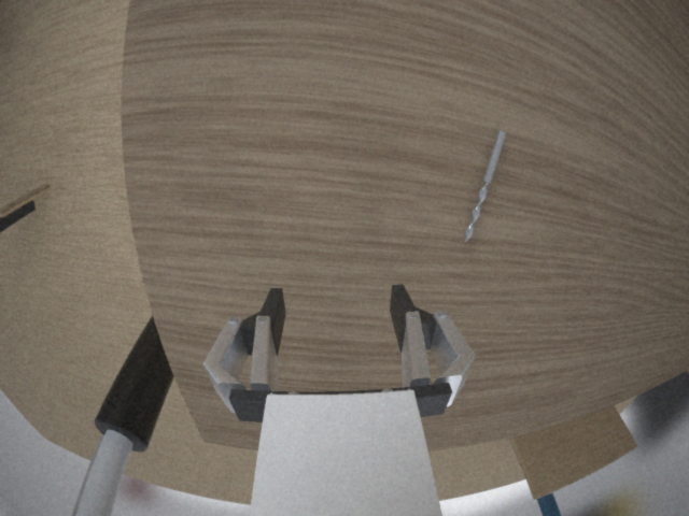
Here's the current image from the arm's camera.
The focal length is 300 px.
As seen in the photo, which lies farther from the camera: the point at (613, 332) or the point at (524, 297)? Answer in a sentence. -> Comparing the point at (524, 297) and the point at (613, 332), the more distant object is the point at (613, 332).
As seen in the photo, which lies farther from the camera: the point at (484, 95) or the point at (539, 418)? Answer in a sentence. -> Comparing the point at (539, 418) and the point at (484, 95), the more distant object is the point at (539, 418).
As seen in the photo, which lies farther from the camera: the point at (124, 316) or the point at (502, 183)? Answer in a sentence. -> Comparing the point at (502, 183) and the point at (124, 316), the more distant object is the point at (124, 316).
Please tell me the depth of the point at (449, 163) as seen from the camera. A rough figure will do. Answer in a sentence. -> Relative to the camera, the point at (449, 163) sits at a depth of 6 inches.
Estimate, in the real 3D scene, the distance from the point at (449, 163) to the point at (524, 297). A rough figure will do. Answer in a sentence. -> The actual distance between the point at (449, 163) and the point at (524, 297) is close to 5 inches.
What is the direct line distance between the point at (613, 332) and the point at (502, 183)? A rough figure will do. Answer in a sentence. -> distance from the point at (613, 332) to the point at (502, 183) is roughly 11 inches
